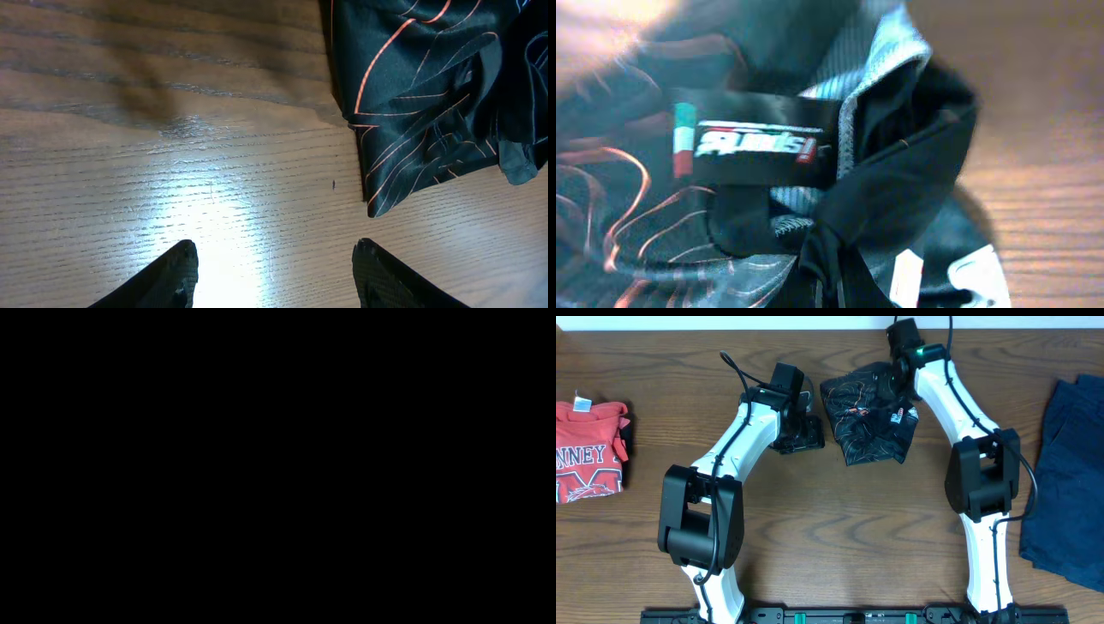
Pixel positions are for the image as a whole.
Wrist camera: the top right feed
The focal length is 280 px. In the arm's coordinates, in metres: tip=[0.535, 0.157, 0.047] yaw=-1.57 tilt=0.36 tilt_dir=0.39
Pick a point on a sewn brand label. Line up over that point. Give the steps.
Sewn brand label: pixel (757, 140)
Going straight down, the gripper lands at: (841, 209)
Gap right in the picture ≈ -0.040 m
Gap up in the picture ≈ 0.036 m
Picture right, in the arm's axes = (cos(yaw), sin(yaw)) = (cos(-1.57), sin(-1.57)) = (0.001, -1.000)
Picture up, in the arm's axes = (-sin(yaw), cos(yaw)) = (1.000, 0.001)
Move = gap right × picture right + gap up × picture up = -0.040 × (0.001, -1.000) + 0.036 × (1.000, 0.001) = (0.036, 0.040) m
New position = tip + move = (0.535, 0.157) + (0.036, 0.040) = (0.571, 0.197) m
Distance to move = √(0.036² + 0.040²) = 0.054 m
Lined up before the move (within 0.02 m)? 0.054 ≥ 0.02, so no
